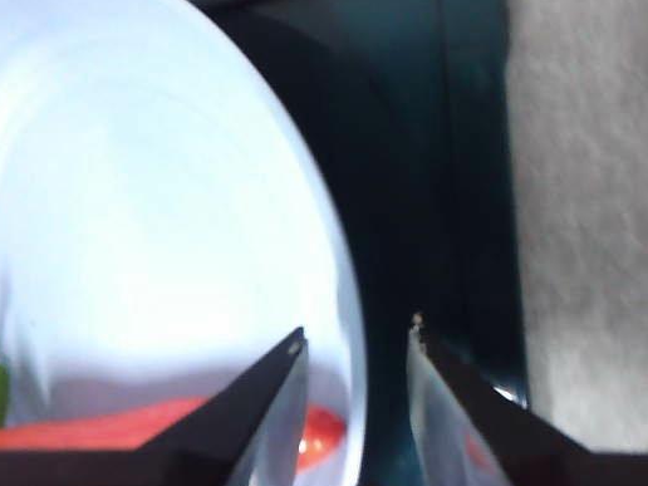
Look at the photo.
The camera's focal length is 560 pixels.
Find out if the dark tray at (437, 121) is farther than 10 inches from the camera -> No.
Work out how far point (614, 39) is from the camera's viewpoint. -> 4.5 inches.
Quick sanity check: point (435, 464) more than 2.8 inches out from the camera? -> Yes.
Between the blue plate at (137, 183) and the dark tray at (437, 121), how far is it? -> 3.8 inches.
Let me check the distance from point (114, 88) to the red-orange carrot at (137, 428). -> 3.8 inches.
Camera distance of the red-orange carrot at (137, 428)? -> 6.3 inches.
